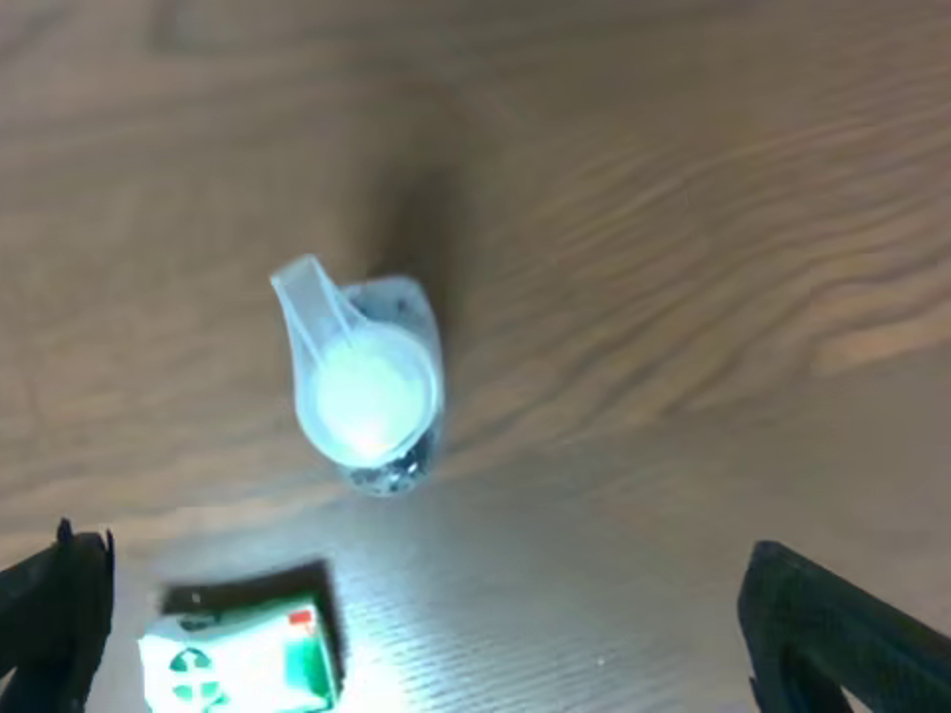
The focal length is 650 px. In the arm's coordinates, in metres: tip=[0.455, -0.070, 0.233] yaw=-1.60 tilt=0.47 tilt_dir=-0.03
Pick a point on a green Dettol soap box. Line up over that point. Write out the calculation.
Green Dettol soap box: at (242, 660)
Spot straight below the gripper: (424, 440)
Offset right in the picture ≈ -0.084 m
Offset up in the picture ≈ -0.101 m
Picture right, in the arm's axes = (cos(yaw), sin(yaw)) = (cos(-1.60), sin(-1.60)) = (-0.029, -1.000)
Picture up, in the arm's axes = (-sin(yaw), cos(yaw)) = (1.000, -0.029)
Move = offset right × picture right + offset up × picture up = -0.084 × (-0.029, -1.000) + (-0.101) × (1.000, -0.029) = (-0.099, 0.087) m
Goal = tip + move = (0.455, -0.070) + (-0.099, 0.087) = (0.356, 0.017) m
Distance to move = √((-0.099)² + 0.087²) = 0.132 m
Lined up already (within 0.02 m)? 0.132 ≥ 0.02, so no
